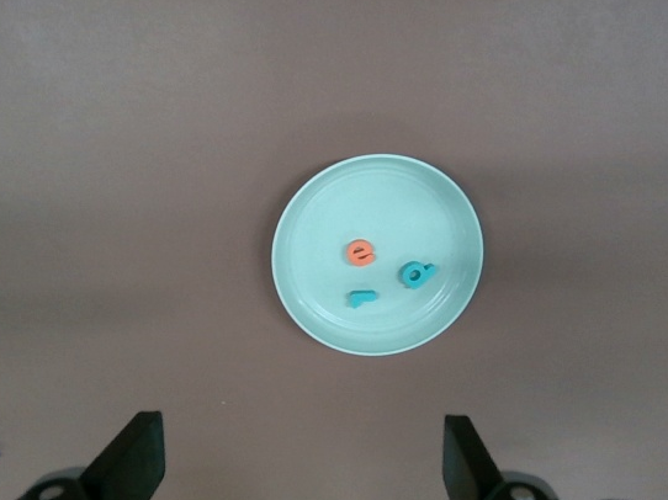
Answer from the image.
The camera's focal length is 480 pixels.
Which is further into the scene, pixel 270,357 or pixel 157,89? pixel 270,357
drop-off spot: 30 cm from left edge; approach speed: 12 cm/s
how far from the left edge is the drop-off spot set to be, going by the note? 30 cm
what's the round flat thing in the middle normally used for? it's normally used for serving or holding food.
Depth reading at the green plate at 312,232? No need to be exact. 18 inches
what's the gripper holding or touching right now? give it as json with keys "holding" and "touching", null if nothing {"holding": null, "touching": null}
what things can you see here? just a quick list a light teal plate, three small letter-shaped pieces, two black gripper fingers
